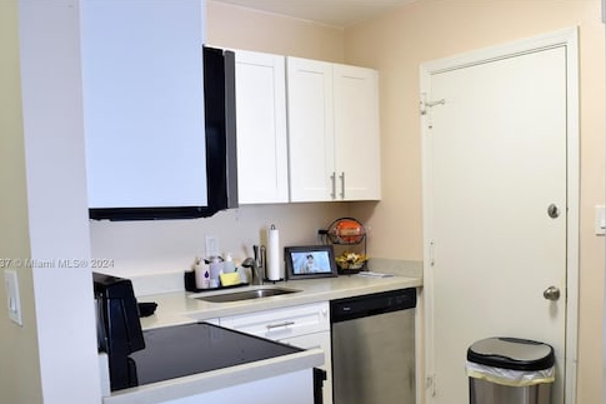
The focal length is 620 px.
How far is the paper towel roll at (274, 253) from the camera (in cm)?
362.9
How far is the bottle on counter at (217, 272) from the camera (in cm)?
344.1
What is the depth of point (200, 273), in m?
3.383
